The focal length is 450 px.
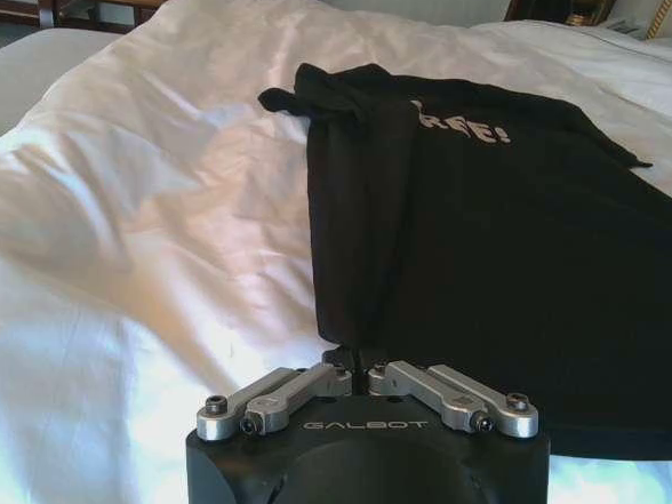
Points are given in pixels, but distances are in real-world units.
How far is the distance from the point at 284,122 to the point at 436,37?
975 mm

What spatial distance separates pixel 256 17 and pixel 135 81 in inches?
32.31

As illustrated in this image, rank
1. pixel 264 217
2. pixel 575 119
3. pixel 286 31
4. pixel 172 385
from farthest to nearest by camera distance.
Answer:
1. pixel 286 31
2. pixel 575 119
3. pixel 264 217
4. pixel 172 385

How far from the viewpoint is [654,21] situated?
2239 mm

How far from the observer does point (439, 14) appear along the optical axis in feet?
11.631

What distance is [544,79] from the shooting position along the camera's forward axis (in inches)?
40.89

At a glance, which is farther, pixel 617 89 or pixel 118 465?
pixel 617 89

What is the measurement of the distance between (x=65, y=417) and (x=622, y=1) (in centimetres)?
315.5

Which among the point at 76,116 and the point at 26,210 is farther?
the point at 76,116

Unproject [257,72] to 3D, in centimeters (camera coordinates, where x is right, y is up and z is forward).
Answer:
(-12.9, 29.6, 74.1)

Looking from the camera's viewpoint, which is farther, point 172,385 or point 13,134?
point 13,134

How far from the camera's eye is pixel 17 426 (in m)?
0.201

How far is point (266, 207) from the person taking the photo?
15.90 inches

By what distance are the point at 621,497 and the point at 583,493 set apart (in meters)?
0.023

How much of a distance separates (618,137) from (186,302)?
0.773 meters

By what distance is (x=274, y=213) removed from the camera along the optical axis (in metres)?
0.399

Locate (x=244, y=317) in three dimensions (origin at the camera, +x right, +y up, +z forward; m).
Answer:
(-0.063, -0.044, 0.305)

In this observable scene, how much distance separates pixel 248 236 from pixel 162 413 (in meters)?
0.162

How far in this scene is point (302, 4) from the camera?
4.579ft

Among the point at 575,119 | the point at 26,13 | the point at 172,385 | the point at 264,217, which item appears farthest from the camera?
the point at 26,13

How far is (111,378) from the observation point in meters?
0.244

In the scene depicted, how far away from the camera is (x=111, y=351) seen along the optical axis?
253 mm

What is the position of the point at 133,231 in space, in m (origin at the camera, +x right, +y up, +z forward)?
(-0.165, 0.017, 0.362)
